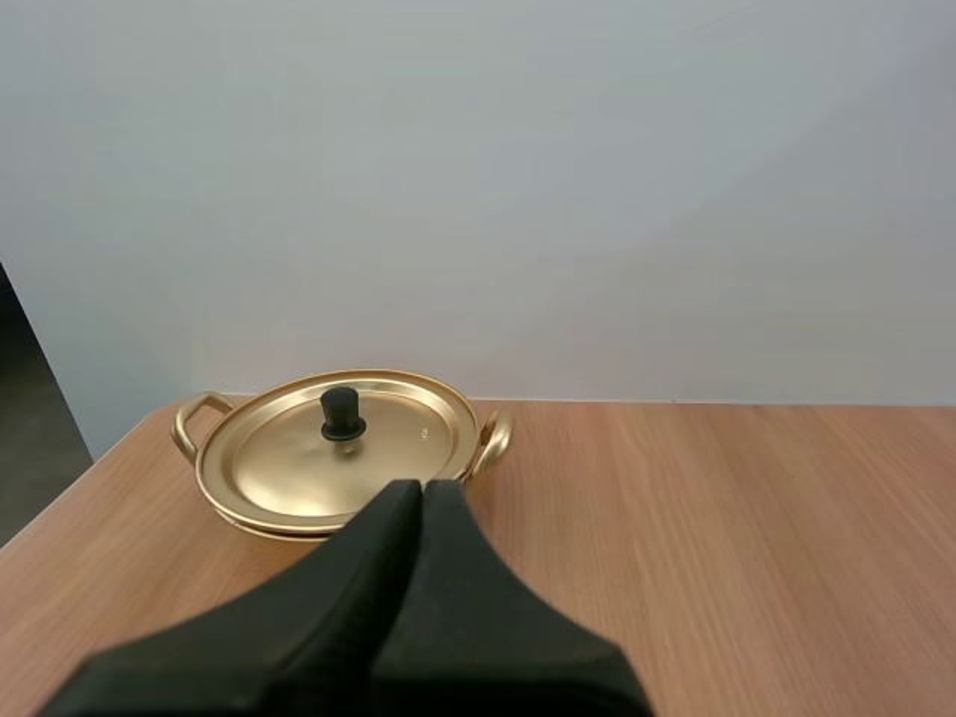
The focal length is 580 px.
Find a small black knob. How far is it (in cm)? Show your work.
Location: (341, 414)
Edge pixels: (341, 385), (344, 441)
Size in the image = sqrt((344 - 341)^2 + (441 - 385)^2) = 56 px
True size: about 3.3 cm
Depth = focal length * true size / size in the image = 580 * 3.3 / 56 = 34.2 cm
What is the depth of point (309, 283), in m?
0.494
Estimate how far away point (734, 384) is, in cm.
51.4
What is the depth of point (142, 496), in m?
0.428
